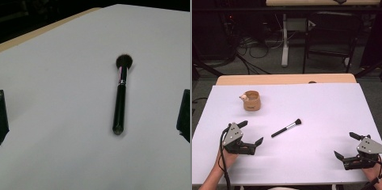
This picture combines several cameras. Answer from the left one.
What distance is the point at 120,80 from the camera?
0.793 feet

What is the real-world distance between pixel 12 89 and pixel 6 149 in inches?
4.01

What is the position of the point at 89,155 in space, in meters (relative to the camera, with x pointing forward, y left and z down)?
(0.166, 0.006, 0.057)

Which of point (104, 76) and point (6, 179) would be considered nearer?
point (6, 179)

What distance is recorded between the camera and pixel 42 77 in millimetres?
265

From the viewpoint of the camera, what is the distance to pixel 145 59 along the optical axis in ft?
0.996

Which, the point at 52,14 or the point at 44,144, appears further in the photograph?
the point at 52,14

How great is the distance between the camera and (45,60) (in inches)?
12.13

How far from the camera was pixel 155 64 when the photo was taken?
29.2cm

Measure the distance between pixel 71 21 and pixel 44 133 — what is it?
367 mm

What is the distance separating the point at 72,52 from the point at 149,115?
193mm

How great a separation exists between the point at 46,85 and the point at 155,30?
283mm

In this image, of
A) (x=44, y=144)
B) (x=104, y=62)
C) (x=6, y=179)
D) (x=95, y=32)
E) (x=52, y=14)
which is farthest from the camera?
(x=52, y=14)

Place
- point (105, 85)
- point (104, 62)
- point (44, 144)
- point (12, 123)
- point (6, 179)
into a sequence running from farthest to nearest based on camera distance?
point (104, 62) → point (105, 85) → point (12, 123) → point (44, 144) → point (6, 179)

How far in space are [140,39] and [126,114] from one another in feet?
0.715

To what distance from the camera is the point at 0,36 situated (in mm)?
1018

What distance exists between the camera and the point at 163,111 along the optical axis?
21.1cm

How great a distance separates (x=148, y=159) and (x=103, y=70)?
15.4 centimetres

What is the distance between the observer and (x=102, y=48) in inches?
13.44

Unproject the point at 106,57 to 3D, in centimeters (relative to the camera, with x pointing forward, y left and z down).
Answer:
(31.3, -1.9, -6.7)

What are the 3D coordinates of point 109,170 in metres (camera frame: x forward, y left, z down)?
(0.155, -0.013, 0.066)

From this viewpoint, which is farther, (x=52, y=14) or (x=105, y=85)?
(x=52, y=14)

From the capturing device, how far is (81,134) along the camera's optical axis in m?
0.184
